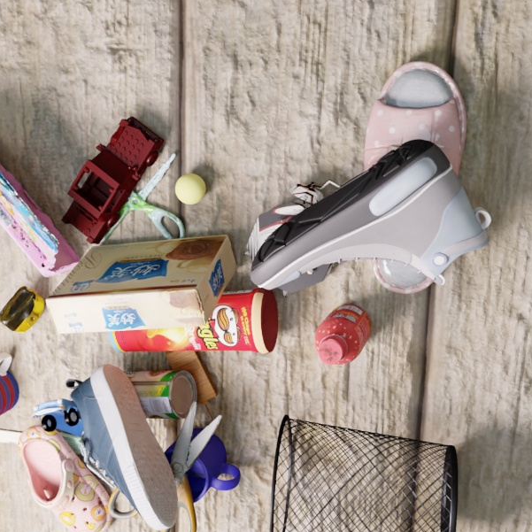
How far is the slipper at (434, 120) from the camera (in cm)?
96.4
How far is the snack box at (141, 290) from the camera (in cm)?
105.1
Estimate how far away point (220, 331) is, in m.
1.038
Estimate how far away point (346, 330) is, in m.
0.961
